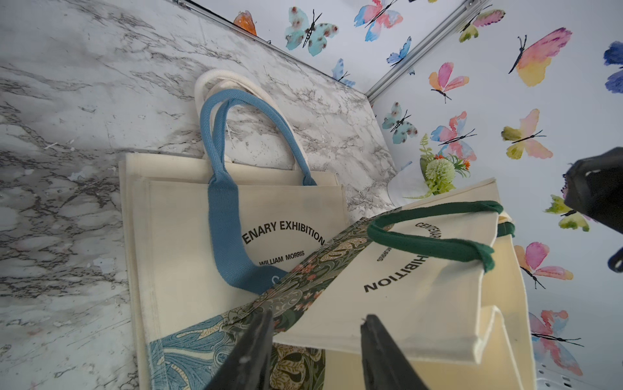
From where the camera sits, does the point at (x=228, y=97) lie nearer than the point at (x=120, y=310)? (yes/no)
no
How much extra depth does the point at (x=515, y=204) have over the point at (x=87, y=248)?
39.0 centimetres
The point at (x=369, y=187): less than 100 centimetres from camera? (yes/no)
yes
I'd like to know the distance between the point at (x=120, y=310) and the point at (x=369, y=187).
52.9 centimetres
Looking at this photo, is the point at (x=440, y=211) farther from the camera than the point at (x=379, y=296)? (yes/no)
yes
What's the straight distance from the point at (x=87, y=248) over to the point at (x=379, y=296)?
26.8 centimetres
